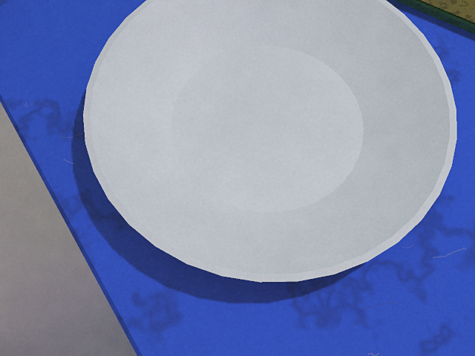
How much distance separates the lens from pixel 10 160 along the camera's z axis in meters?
1.091

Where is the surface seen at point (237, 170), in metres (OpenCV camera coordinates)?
(0.000, -0.003, 0.230)

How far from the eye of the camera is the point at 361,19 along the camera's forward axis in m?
0.249

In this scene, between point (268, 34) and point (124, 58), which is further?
point (268, 34)

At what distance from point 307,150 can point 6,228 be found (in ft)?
3.104

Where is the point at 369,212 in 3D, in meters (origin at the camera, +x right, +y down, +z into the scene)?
(0.055, 0.014, 0.210)

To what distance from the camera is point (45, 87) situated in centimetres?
25.4

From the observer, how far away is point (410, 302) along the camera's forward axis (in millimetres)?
209

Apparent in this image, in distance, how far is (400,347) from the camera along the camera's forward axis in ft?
0.663

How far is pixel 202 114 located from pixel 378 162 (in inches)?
3.35

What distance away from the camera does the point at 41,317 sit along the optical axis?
0.953 m

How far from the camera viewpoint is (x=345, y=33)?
25.2 centimetres

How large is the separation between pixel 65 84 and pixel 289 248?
141 millimetres

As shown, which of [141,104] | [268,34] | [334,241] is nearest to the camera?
[334,241]

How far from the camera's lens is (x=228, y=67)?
0.833ft

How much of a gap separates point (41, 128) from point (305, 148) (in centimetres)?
12.7

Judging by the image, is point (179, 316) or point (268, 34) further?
point (268, 34)

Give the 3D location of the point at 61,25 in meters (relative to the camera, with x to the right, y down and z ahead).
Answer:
(-0.094, -0.082, 0.270)

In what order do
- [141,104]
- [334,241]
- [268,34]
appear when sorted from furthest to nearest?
[268,34] > [141,104] > [334,241]

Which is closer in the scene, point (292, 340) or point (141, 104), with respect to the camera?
point (292, 340)

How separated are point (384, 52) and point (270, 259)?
11.9cm

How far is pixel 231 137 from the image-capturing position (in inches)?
9.34

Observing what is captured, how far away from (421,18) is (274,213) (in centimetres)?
14.1
